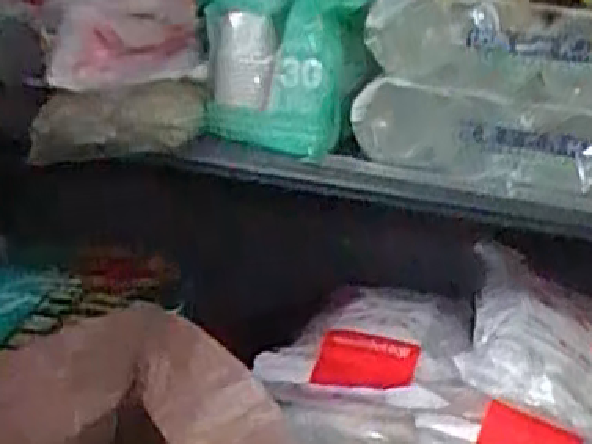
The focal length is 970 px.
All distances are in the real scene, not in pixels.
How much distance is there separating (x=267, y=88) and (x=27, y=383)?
0.298 meters

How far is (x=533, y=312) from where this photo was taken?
0.893 meters

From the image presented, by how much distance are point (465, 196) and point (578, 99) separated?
0.118m

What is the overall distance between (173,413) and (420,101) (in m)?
0.324

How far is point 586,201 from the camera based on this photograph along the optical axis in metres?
0.760

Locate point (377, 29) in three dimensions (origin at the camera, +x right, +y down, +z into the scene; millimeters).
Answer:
(68, -161, 803)

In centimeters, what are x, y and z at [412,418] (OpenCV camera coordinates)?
(10.4, 17.6, 86.0)

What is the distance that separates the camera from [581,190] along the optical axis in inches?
29.89

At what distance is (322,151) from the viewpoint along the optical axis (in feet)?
2.757

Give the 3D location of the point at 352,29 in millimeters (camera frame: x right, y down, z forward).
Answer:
(49, -167, 834)

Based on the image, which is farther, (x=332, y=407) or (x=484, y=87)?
(x=332, y=407)

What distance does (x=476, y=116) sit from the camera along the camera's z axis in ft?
2.563

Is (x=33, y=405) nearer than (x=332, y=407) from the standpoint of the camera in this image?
Yes

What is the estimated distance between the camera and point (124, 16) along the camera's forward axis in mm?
981

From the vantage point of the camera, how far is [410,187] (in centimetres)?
80.3

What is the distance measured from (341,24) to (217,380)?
0.316 metres

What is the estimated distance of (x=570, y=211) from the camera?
2.493 ft

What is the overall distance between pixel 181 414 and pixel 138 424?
44 millimetres

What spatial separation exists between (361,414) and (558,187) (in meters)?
0.270

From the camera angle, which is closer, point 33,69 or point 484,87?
point 484,87

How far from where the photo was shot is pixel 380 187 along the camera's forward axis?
81.0 cm
